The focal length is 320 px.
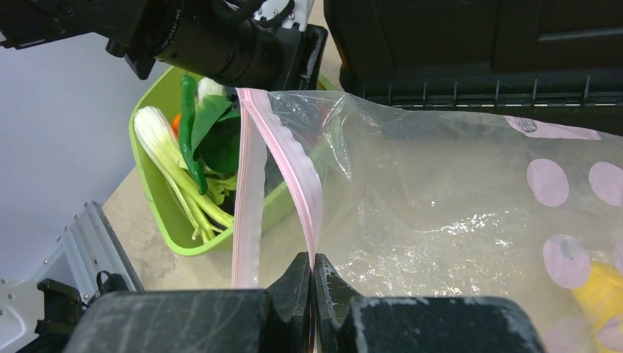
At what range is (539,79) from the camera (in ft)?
0.760

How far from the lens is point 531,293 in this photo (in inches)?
11.02

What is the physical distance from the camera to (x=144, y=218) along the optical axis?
1.785 ft

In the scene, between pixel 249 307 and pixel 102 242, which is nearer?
pixel 249 307

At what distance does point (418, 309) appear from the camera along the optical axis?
3.3 centimetres

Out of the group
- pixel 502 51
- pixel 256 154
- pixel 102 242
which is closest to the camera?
pixel 256 154

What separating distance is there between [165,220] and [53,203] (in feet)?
1.098

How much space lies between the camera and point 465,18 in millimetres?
217

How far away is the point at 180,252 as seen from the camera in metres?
0.368

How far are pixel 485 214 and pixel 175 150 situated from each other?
40.4cm

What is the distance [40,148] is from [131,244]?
219mm

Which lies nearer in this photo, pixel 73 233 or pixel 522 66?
pixel 522 66

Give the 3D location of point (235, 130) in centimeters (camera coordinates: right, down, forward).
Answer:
(-9.7, -5.9, 37.8)

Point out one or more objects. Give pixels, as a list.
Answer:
- clear zip-top bag [441, 191]

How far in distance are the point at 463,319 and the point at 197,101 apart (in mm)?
518

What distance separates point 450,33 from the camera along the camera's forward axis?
0.230 m

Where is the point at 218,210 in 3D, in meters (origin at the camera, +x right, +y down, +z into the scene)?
(-0.122, 0.037, 0.395)

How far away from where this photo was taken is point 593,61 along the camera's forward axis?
0.690 ft
